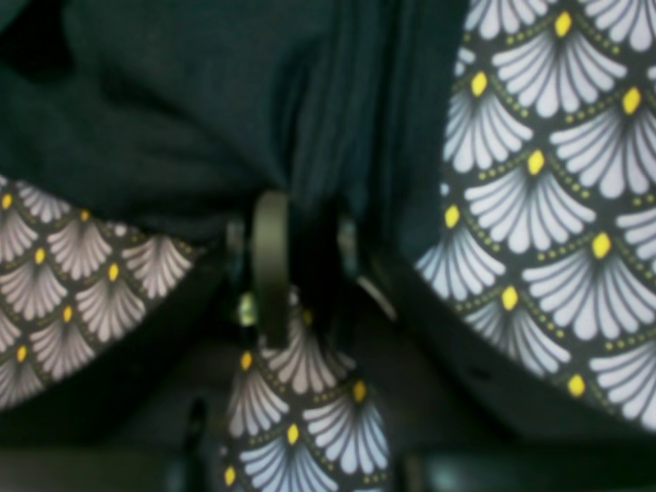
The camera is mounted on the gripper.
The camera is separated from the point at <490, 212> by 11 centimeters.
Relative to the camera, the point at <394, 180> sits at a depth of 11 centimeters.
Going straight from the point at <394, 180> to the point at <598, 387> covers 8 centimeters.
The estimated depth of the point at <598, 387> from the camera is 11 centimeters.
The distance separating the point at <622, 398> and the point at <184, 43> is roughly 16 centimeters.
